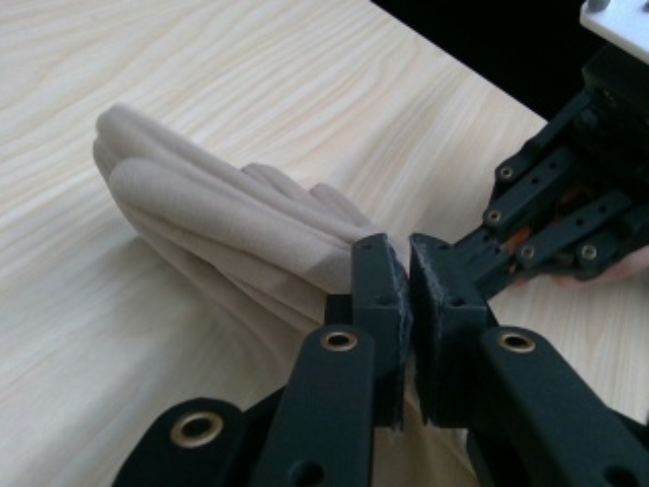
[INFO] sensor-to-spot at pixel <142, 248> distance: 180 mm.
[INFO] camera range to the spot at pixel <246, 33>: 290 mm.
[INFO] farther from viewpoint the spot at pixel <564, 90> vs the spot at pixel <286, 112>: The spot at pixel <564, 90>.
